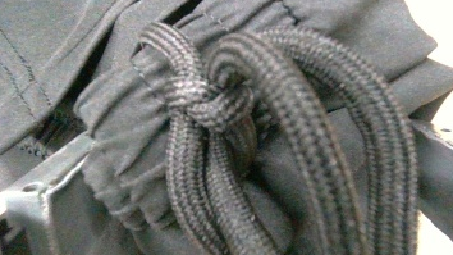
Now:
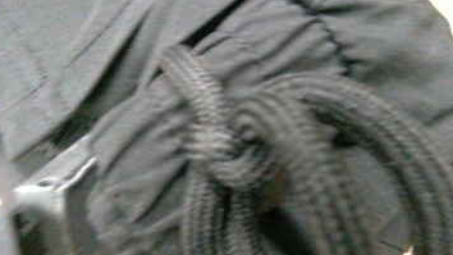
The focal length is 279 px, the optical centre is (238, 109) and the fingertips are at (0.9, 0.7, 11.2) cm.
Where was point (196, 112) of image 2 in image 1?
[176, 67]
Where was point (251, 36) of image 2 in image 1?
[220, 13]
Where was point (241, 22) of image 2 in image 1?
[211, 3]
